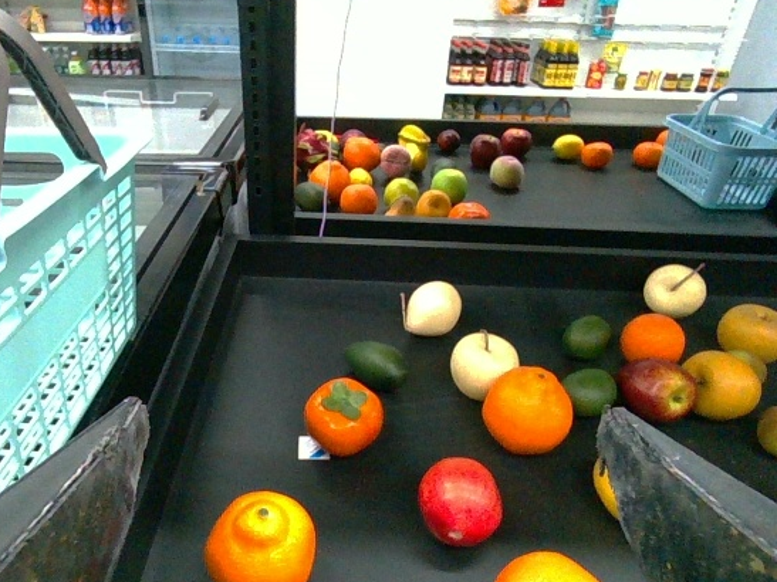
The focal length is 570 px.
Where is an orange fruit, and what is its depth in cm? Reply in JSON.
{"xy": [260, 545], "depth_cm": 45.2}
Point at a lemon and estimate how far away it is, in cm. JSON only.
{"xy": [567, 146], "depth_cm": 157.5}
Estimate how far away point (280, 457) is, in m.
0.627
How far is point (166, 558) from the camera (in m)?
0.518
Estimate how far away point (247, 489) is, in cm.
59.0
